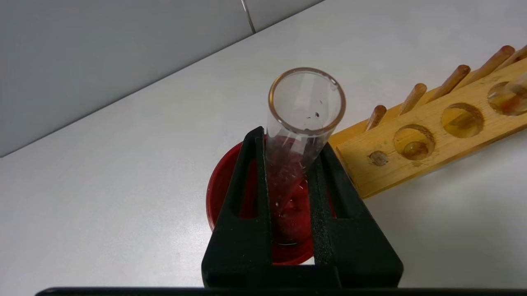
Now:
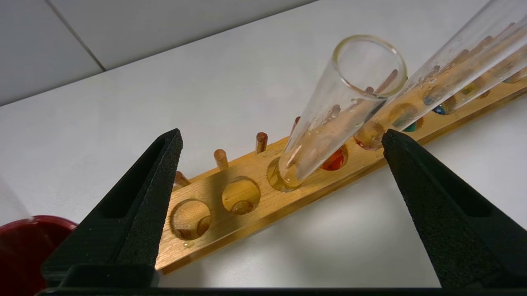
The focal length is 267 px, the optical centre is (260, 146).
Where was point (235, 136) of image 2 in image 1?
[392, 83]
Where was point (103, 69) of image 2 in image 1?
[254, 31]
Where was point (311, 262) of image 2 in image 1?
[491, 203]
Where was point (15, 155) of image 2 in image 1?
[196, 110]
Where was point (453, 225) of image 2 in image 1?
on the gripper
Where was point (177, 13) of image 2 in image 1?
out of view
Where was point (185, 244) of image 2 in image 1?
[412, 163]
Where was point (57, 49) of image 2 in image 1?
[226, 15]
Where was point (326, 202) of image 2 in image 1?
[503, 144]
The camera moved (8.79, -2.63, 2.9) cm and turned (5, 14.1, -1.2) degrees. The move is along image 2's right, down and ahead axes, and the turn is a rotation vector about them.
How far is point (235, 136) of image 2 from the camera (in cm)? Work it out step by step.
Match in image 1: (392, 83)
Lens distortion: small
Without the rotation = (392, 83) rotated by (-5, -14.1, 1.2) degrees = (317, 113)
Shift in x = 317 − 235 = 82 px
Pixels from centre = 317 − 260 = 57 px
Depth = (focal length × move right − pixels from centre × move ahead) / shift = (267 × 8.79 − 57 × 2.9) / 82 = (2346.93 − 165.3) / 82 = 2181.63 / 82 = 26.6 cm
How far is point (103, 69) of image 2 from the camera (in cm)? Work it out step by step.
Match in image 1: (254, 31)
Lens distortion: small
Without the rotation = (254, 31) rotated by (-5, -14.1, 1.2) degrees = (190, 54)
Shift in x = 190 − 103 = 87 px
Pixels from centre = 190 − 260 = -70 px
Depth = (focal length × move right − pixels from centre × move ahead) / shift = (267 × 8.79 − (-70) × 2.9) / 87 = (2346.93 − (-203)) / 87 = 2549.93 / 87 = 29.3 cm
